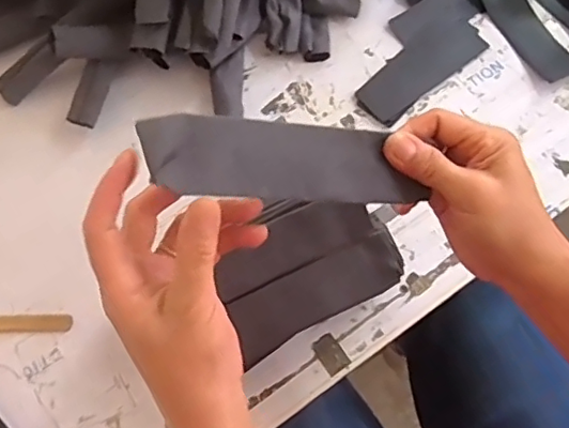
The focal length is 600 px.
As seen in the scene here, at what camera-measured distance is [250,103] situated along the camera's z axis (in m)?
0.63

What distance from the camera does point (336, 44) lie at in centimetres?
64.1

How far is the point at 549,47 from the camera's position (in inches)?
24.97

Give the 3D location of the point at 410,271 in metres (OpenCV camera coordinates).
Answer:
(0.117, 0.051, 0.567)

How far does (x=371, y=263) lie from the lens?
506 millimetres

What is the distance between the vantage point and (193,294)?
1.069ft

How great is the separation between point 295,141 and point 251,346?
0.676 ft

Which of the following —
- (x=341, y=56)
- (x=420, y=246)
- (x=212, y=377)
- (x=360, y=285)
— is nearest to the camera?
(x=212, y=377)

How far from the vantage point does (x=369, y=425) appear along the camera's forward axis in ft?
2.05

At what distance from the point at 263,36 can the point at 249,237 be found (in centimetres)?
35.1

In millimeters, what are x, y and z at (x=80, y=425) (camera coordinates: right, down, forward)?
(-173, 177, 533)

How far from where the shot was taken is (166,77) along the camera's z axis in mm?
623

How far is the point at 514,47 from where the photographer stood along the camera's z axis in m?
0.64

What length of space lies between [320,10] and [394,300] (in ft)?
1.04

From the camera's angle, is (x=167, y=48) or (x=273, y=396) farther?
(x=167, y=48)

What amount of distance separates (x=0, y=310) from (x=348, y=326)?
0.32 m

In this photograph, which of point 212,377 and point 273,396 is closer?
point 212,377

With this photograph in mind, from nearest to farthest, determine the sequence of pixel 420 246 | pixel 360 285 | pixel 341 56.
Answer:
pixel 360 285 < pixel 420 246 < pixel 341 56

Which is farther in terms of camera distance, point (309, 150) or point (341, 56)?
point (341, 56)

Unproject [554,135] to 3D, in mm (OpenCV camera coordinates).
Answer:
(271, -81, 601)

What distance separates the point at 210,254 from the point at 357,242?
0.20m

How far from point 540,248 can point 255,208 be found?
0.17 m

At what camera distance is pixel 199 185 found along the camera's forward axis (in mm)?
331
